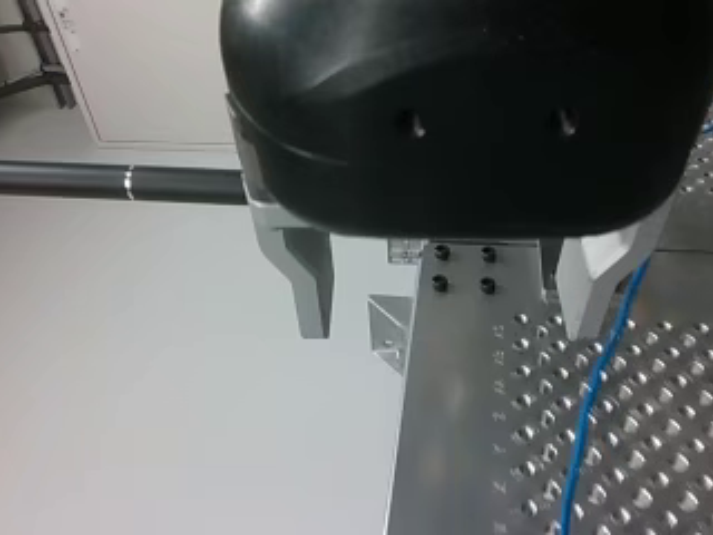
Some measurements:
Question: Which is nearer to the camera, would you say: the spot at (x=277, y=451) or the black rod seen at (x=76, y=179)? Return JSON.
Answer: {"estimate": "black rod seen at (x=76, y=179)"}

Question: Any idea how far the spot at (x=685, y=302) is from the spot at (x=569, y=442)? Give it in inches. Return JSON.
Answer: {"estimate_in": 5}

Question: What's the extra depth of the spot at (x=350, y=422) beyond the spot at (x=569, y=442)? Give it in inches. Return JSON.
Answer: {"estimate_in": 33}

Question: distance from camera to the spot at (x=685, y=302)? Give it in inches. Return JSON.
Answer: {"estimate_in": 15}

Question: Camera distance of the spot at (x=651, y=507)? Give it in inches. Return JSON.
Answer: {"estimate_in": 12}

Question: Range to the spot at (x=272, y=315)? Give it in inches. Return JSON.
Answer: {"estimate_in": 55}

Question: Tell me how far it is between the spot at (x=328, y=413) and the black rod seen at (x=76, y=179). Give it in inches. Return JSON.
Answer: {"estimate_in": 27}

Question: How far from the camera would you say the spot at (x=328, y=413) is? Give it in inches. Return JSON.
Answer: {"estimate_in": 47}

